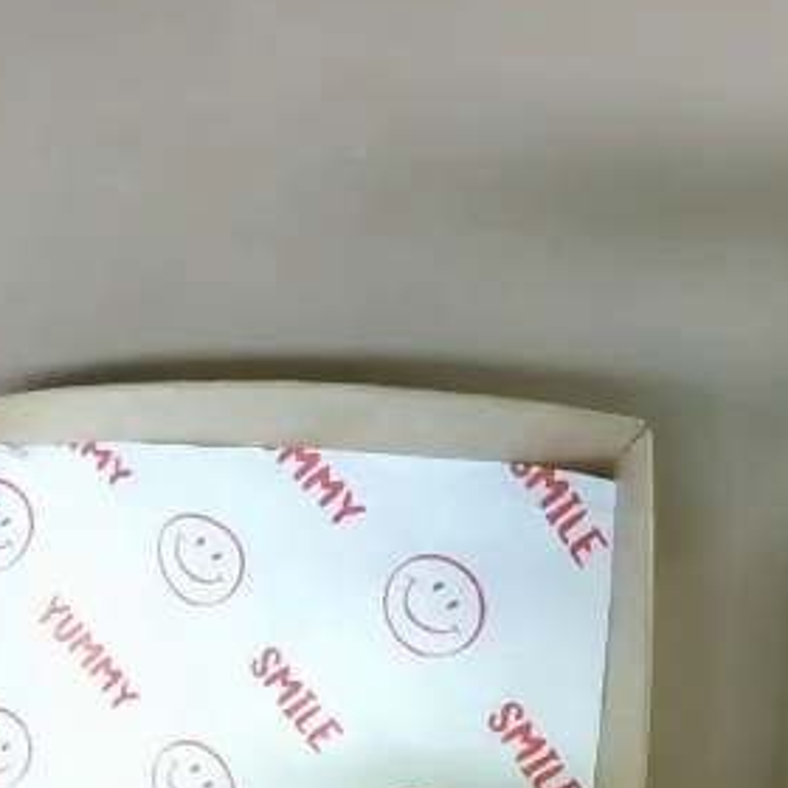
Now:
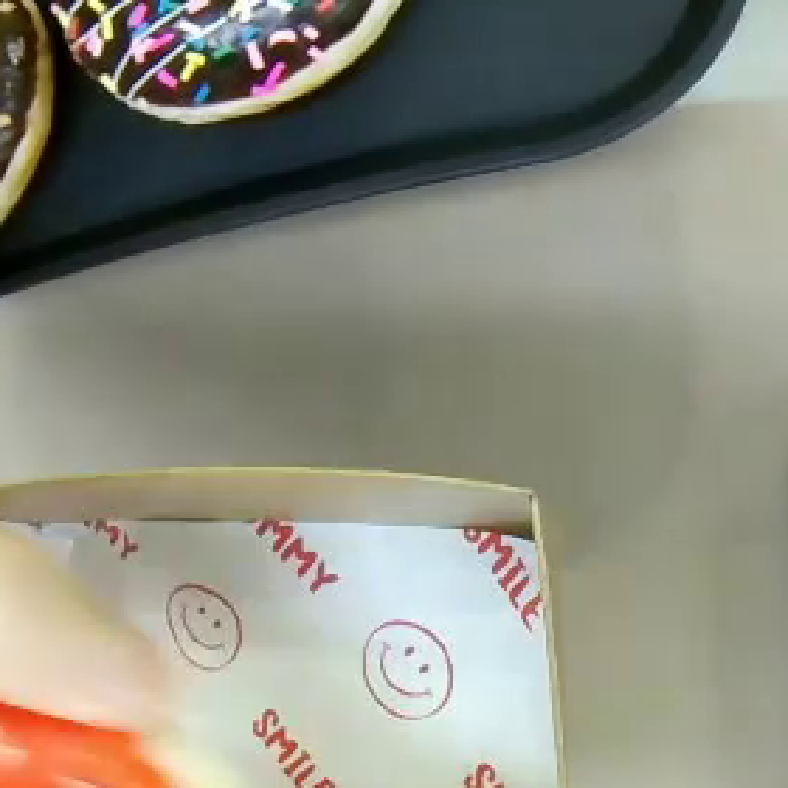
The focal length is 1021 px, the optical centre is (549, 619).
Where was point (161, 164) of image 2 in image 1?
out of view
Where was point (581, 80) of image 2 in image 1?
out of view
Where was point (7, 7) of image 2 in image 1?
out of view
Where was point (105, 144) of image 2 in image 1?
out of view
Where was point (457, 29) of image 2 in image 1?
out of view
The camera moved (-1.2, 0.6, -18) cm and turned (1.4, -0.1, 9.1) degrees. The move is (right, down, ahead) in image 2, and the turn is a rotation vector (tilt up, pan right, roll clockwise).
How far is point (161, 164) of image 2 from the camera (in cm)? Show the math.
Match in image 1: out of view, so can't triangulate
Estimated depth ≈ 33.8 cm
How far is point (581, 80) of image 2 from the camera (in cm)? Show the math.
Match in image 1: out of view, so can't triangulate
Estimated depth ≈ 31.3 cm
